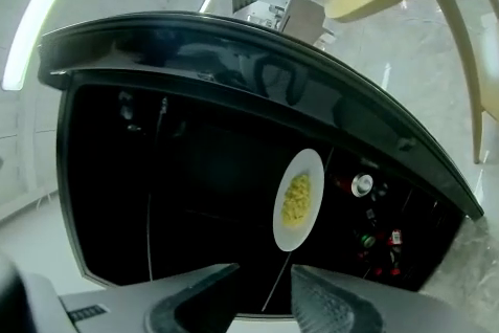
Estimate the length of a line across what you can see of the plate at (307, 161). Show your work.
Actual size ≈ 14.6 cm
Edges: (285, 251), (311, 149)
Size in pixels = √((311 - 285)² + (251 - 149)²) = 105 px
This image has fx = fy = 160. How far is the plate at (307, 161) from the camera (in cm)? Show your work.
Distance = focal length × actual size / size in pixels = 160 × 14.6 / 105 = 22.2 cm
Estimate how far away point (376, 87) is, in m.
0.102
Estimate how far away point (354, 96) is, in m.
0.106
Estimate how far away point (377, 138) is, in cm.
13.2
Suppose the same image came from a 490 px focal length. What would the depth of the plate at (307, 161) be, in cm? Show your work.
Distance = focal length × actual size / size in pixels = 490 × 14.6 / 105 = 68.1 cm
